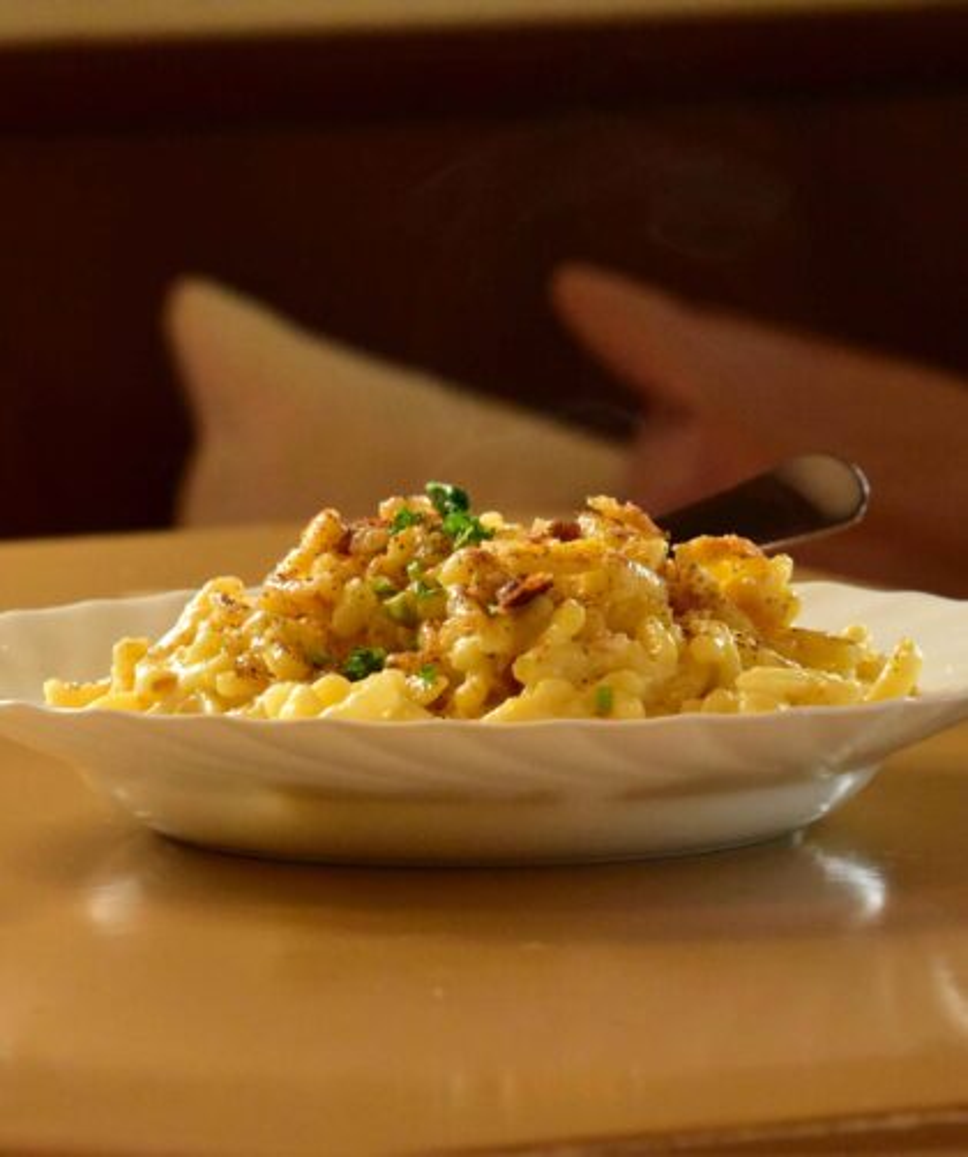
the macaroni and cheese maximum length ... 0.18 metres.
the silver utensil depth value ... 0.92 metres.
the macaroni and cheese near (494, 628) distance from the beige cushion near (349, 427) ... 1.42 metres.
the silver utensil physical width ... 0.02 metres.
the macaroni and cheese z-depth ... 0.73 metres.
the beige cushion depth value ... 2.15 metres.
